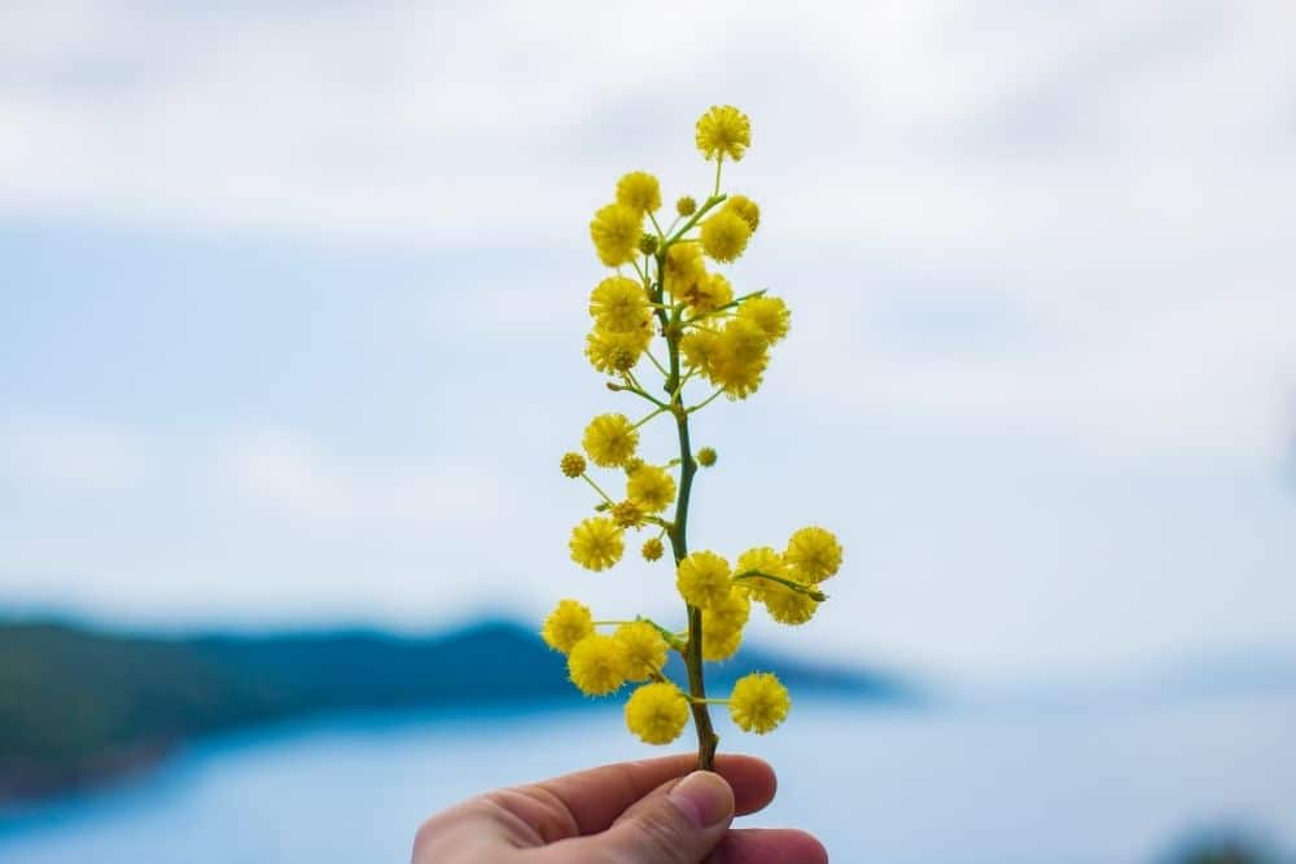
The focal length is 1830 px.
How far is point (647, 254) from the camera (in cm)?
47.6
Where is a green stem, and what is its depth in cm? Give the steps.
Pixel: (681, 548)
Opposite edges: (661, 253), (704, 770)
Apparent size = sqrt((704 - 661)^2 + (770 - 253)^2) = 519 px
Physical size: about 13.5 cm
Distance from the camera = focal length * physical size / apparent size = 1830 * 13.5 / 519 = 47.6 cm
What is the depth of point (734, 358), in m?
0.463
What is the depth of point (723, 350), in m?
0.463
